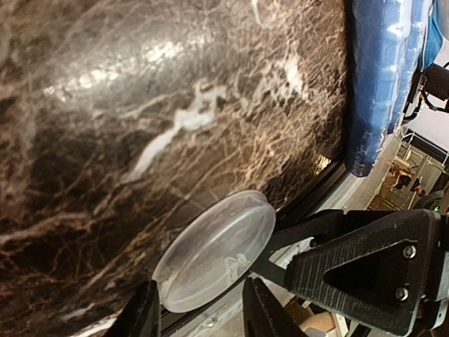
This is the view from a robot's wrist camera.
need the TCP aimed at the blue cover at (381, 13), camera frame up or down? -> Up
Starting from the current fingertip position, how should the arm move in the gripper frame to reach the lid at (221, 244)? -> 0.007 metres to the right; 0.012 metres up; 0.014 metres forward
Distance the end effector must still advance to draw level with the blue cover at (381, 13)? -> 0.024 metres
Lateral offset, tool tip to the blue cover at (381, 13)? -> 0.063 metres to the right
